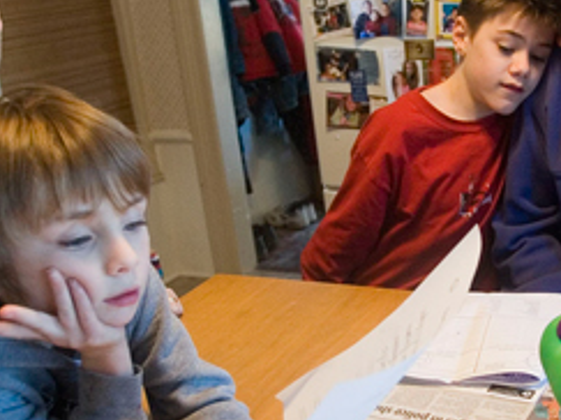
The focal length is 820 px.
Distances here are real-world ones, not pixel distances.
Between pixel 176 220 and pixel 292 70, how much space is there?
0.84 m

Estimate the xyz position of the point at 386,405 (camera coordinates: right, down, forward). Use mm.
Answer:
(126, 230, 952)

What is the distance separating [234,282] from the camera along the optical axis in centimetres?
140

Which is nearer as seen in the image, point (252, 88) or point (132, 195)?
point (132, 195)

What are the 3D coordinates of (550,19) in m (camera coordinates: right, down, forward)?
(0.49, -0.34, 1.42)

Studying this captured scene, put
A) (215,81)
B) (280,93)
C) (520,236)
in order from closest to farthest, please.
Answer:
1. (520,236)
2. (215,81)
3. (280,93)

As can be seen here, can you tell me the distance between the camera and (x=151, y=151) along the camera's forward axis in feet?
11.2

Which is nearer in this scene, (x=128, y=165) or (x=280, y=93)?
(x=128, y=165)

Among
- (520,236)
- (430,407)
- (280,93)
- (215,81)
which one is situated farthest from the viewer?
(280,93)

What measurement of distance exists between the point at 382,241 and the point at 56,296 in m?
0.95

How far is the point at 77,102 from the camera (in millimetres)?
810

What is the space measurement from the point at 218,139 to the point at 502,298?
2.15 metres

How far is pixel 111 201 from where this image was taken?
0.76m

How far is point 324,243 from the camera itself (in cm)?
161

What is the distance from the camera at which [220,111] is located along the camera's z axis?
10.4 ft

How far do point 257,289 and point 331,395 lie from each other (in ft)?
2.57

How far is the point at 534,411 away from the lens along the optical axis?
0.89 meters

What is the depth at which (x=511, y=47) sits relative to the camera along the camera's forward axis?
4.65ft

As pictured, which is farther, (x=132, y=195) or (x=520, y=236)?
(x=520, y=236)

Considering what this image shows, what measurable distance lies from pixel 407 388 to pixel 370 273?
66cm

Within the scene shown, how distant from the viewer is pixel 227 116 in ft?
10.5

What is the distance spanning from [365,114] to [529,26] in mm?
1139

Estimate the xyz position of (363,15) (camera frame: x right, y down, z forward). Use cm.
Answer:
(25, -58, 240)
